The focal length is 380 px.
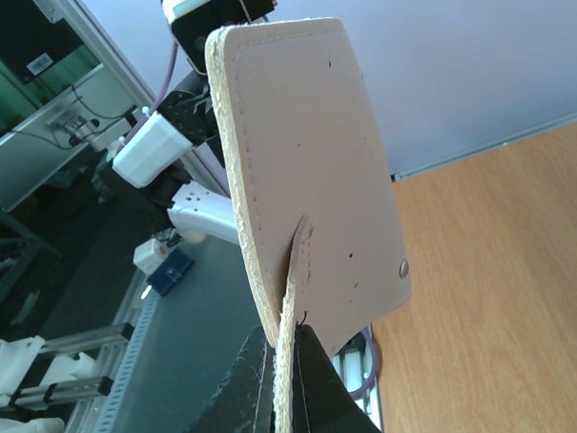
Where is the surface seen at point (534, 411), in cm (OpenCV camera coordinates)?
(25.2, 20.0, 39.0)

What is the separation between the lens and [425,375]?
46.3cm

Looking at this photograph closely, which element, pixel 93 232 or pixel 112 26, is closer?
pixel 112 26

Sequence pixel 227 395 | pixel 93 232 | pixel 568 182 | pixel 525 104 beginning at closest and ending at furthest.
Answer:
pixel 227 395 < pixel 568 182 < pixel 525 104 < pixel 93 232

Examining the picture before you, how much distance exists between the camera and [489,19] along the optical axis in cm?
59.0

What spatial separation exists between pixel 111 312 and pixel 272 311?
2.695 metres

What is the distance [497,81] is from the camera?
2.159ft

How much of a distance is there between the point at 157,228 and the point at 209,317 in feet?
0.751

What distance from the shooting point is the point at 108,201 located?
3.890m

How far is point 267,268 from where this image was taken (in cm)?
8.6

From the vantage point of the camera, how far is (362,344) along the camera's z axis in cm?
52.6

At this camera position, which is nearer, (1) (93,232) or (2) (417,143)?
(2) (417,143)

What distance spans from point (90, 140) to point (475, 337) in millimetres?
841

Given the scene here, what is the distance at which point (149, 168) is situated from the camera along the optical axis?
48.3cm

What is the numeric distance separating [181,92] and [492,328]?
0.448 meters

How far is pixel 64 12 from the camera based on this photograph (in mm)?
605

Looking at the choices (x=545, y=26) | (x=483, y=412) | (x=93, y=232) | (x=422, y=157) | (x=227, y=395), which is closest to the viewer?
(x=227, y=395)

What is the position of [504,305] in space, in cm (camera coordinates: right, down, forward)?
(27.1, 11.2, 47.4)

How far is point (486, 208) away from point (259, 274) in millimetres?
593

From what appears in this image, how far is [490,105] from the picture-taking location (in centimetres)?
69.0

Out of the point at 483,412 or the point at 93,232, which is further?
the point at 93,232

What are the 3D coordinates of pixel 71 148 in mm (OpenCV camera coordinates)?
(-498, -156, 838)

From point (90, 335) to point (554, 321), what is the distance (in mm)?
845
